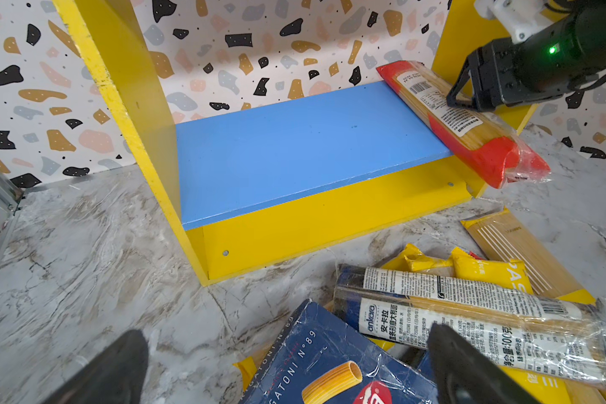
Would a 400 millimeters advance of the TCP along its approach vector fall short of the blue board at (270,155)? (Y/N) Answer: N
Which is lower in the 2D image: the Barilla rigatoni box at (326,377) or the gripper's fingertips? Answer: In the 2D image, the Barilla rigatoni box at (326,377) appears lower than the gripper's fingertips.
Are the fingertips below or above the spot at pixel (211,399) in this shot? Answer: In the shot, the fingertips are above the spot at pixel (211,399).
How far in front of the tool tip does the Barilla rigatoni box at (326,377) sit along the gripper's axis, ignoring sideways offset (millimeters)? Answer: Still 107 millimeters.
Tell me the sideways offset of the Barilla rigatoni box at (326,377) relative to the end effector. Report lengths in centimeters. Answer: Roughly 3.9 centimeters to the right for the Barilla rigatoni box at (326,377).
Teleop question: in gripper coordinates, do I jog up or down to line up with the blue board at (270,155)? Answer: In the gripper's frame, the vertical direction toward the blue board at (270,155) is down.
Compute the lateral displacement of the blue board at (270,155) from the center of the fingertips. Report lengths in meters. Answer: About 0.022 meters to the left.
